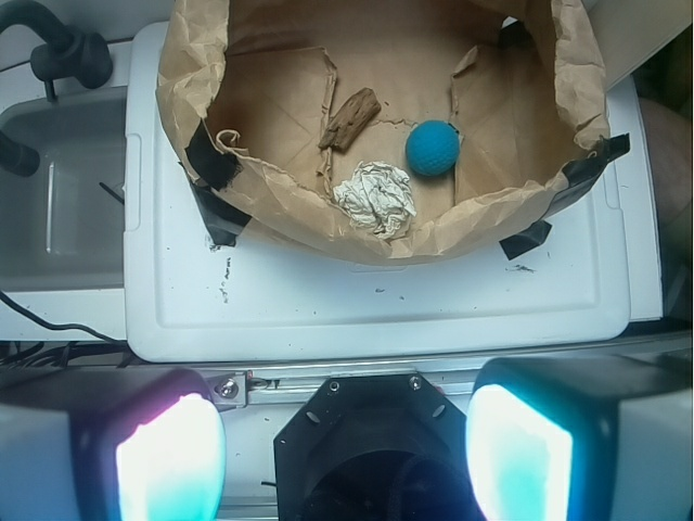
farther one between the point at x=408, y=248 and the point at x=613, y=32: The point at x=613, y=32.
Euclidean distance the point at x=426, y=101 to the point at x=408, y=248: 19 cm.
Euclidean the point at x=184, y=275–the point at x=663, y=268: 41 cm.
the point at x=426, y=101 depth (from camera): 29 cm.
